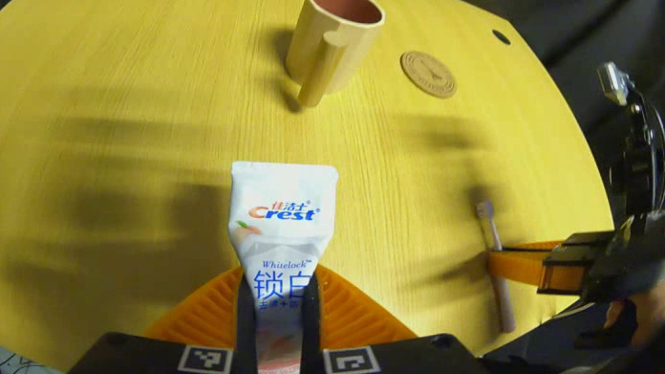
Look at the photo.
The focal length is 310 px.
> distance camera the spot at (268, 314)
roughly 12.0 cm
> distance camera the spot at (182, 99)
roughly 25.2 cm
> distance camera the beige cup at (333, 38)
roughly 21.6 cm
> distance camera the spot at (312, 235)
roughly 13.4 cm
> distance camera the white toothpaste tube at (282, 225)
roughly 13.2 cm
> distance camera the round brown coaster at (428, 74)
roughly 39.1 cm
